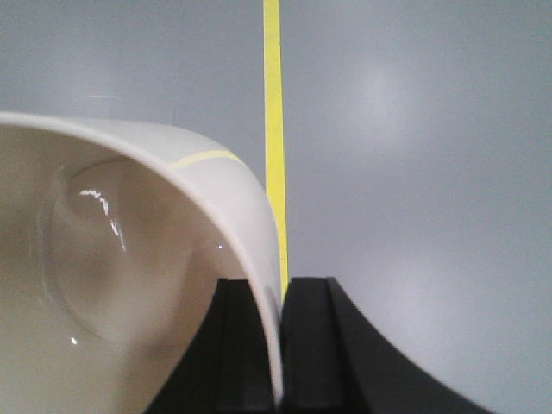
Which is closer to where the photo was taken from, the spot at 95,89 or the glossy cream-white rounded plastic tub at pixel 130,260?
The glossy cream-white rounded plastic tub at pixel 130,260
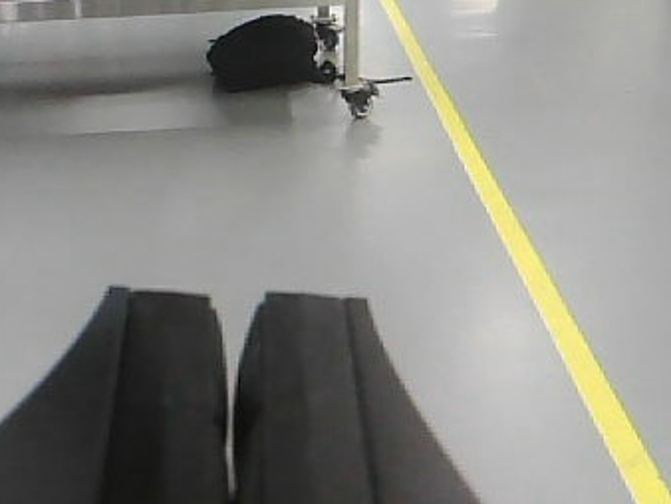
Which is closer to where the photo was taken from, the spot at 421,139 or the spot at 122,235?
The spot at 122,235
